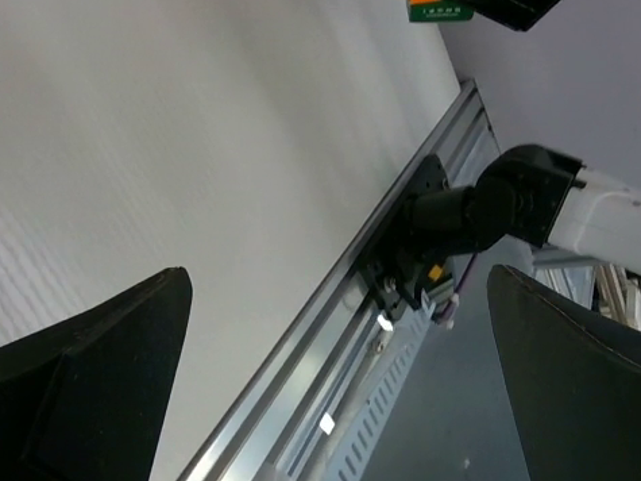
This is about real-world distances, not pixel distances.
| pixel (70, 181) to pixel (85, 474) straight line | 18.6 cm |
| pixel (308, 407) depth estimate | 36.4 cm |
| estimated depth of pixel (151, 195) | 28.4 cm |
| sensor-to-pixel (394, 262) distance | 45.3 cm |
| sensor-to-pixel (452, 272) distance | 55.1 cm |
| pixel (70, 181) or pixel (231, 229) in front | pixel (70, 181) |
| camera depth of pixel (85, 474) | 9.3 cm |
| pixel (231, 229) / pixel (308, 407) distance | 13.4 cm |
